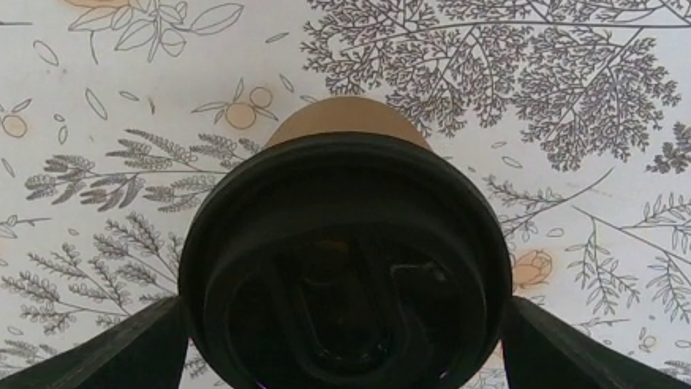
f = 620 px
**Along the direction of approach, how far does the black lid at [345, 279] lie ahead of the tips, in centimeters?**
Approximately 0.6 cm.

